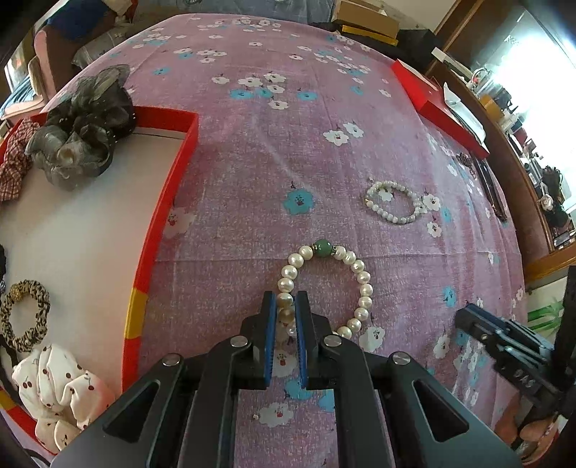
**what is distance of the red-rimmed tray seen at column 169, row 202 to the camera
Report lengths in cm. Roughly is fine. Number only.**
12

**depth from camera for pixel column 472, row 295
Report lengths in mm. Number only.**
184

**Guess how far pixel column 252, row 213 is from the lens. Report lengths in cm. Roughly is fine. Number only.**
15

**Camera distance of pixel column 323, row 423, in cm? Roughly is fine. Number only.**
11

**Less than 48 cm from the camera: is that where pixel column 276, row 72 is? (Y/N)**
Y

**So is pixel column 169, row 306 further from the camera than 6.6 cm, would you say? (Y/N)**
Y

